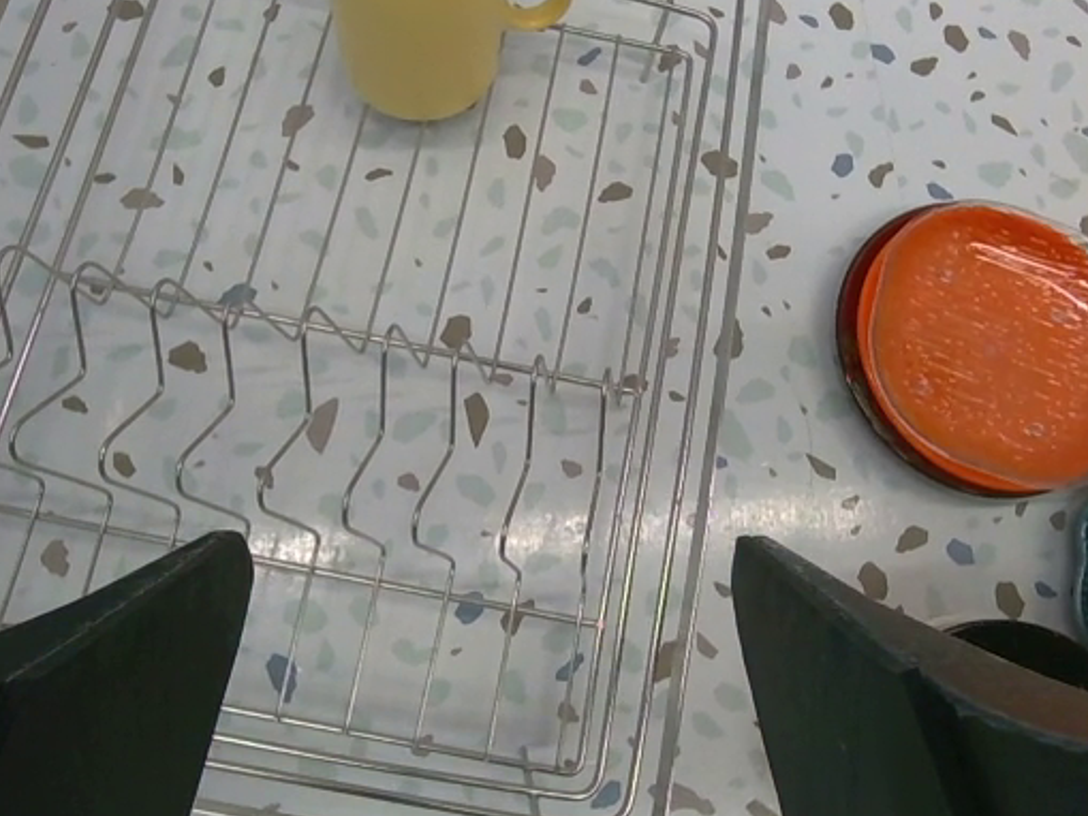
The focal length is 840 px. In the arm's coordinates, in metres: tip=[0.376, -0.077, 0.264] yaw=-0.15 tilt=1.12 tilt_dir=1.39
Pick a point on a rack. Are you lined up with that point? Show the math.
Rack: at (225, 300)
Going straight down, the gripper lands at: (471, 613)
Error right in the image ≈ -0.125 m
Error up in the image ≈ 0.150 m
Image right, in the arm's axes = (cos(yaw), sin(yaw)) = (cos(-0.15), sin(-0.15)) = (0.989, -0.149)
Image up, in the arm's axes = (-sin(yaw), cos(yaw)) = (0.149, 0.989)
Move = error right × image right + error up × image up = -0.125 × (0.989, -0.149) + 0.150 × (0.149, 0.989) = (-0.101, 0.167) m
Target = tip + move = (0.376, -0.077) + (-0.101, 0.167) = (0.275, 0.090) m
Length of the move = √((-0.101)² + 0.167²) = 0.195 m
Lined up (within 0.02 m)? 0.195 ≥ 0.02, so no
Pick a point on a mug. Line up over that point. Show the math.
Mug: at (424, 11)
Going straight down, the gripper lands at: (471, 613)
Error right in the image ≈ -0.027 m
Error up in the image ≈ 0.244 m
Image right, in the arm's axes = (cos(yaw), sin(yaw)) = (cos(-0.15), sin(-0.15)) = (0.989, -0.149)
Image up, in the arm's axes = (-sin(yaw), cos(yaw)) = (0.149, 0.989)
Move = error right × image right + error up × image up = -0.027 × (0.989, -0.149) + 0.244 × (0.149, 0.989) = (0.010, 0.245) m
Target = tip + move = (0.376, -0.077) + (0.010, 0.245) = (0.386, 0.168) m
Length of the move = √(0.010² + 0.245²) = 0.245 m
Lined up to begin with (within 0.02 m)? 0.245 ≥ 0.02, so no
